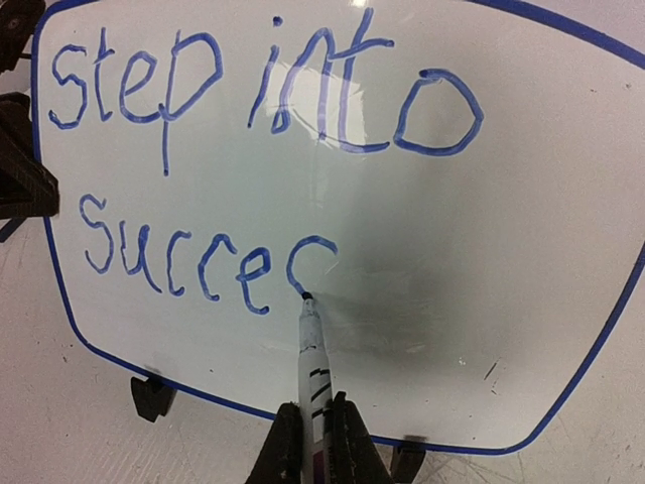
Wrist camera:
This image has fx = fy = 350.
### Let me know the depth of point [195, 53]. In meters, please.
0.108 m.

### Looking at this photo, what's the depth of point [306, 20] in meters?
0.097 m.

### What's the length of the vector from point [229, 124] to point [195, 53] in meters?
0.030 m.

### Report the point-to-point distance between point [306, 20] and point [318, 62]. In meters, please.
0.015 m.

